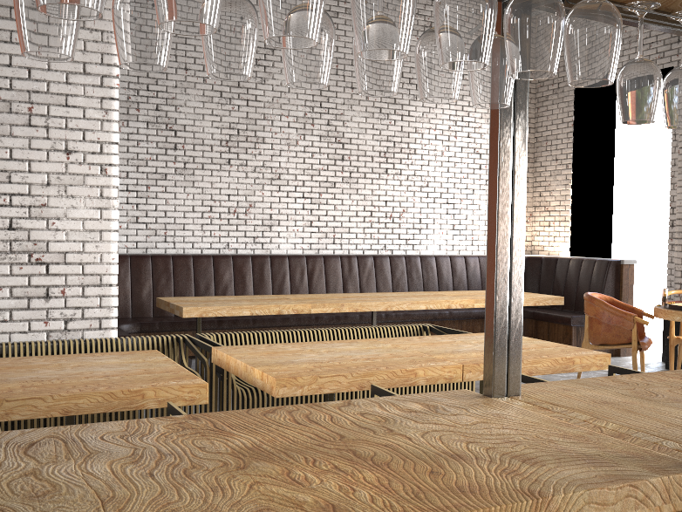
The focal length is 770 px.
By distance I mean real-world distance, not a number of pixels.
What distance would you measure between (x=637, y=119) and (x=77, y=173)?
12.5 feet

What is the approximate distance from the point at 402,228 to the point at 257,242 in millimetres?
1968

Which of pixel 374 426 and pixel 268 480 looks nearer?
pixel 268 480

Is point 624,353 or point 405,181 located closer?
point 624,353

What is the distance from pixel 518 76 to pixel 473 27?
0.59 feet

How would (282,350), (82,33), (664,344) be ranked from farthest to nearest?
(664,344) → (82,33) → (282,350)

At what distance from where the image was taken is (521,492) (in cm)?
111

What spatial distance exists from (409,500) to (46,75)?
4.32 m

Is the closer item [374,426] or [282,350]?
[374,426]

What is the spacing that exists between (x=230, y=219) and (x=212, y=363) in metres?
4.56

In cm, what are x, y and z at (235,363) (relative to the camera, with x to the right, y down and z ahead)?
(-54, 55, 396)

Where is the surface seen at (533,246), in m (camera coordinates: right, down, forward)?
(2.70, -0.13, 10.82)

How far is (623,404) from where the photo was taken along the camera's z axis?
171 centimetres

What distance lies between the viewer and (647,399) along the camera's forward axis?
5.78ft

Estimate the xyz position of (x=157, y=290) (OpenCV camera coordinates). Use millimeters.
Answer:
(-1903, 362, 8059)

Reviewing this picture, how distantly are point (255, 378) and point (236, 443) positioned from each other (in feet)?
7.74

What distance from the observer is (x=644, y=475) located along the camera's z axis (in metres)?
1.20

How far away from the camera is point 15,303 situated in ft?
15.3

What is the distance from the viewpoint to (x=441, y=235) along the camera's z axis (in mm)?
10199

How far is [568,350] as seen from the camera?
4.42 metres

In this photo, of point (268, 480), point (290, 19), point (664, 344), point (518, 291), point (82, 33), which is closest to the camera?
point (290, 19)

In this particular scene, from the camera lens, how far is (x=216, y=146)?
29.0ft

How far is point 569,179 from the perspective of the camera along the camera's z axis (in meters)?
10.2
